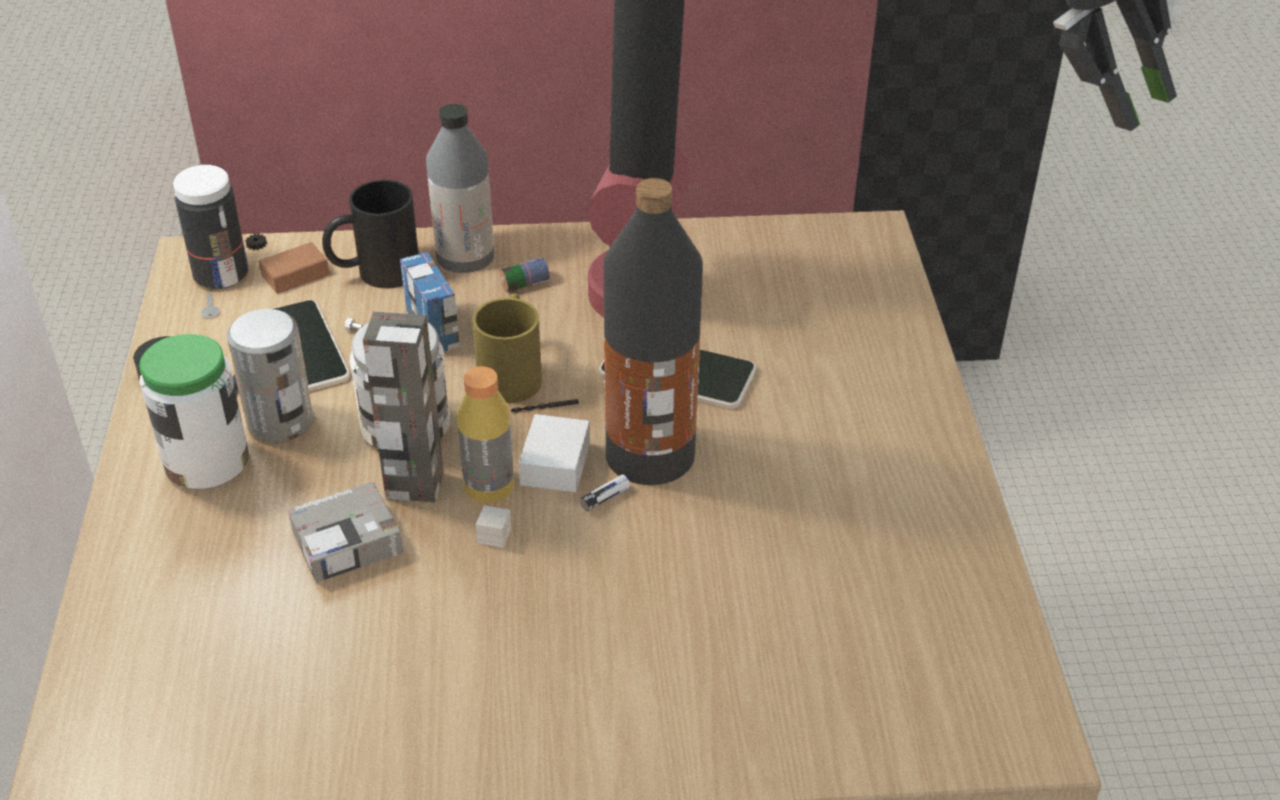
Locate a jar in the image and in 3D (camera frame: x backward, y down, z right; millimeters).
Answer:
(210, 227), at (-1656, -184, -457)

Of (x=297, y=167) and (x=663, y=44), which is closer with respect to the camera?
(x=663, y=44)

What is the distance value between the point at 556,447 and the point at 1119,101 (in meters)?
0.602

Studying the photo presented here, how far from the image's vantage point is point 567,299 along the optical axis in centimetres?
170.7

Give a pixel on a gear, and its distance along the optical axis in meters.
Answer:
(256, 241), 1.771 meters

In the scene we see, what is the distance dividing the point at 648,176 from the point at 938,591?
0.505 meters

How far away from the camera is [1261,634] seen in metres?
2.471

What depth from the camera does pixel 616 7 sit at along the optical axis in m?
1.465

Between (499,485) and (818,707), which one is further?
(499,485)

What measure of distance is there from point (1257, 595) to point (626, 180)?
1.505 metres

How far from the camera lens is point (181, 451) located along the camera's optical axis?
144.4cm

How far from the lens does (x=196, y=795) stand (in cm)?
122.9

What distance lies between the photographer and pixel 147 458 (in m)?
1.515

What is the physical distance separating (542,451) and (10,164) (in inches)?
95.86

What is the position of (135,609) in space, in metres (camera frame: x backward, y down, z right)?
(-1.372, 0.185, -0.445)

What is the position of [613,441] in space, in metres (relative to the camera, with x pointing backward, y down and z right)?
(-1.478, 0.039, -0.025)

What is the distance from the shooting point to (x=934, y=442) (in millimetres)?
1539

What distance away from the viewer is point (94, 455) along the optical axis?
9.054 ft

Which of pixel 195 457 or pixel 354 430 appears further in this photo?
pixel 354 430
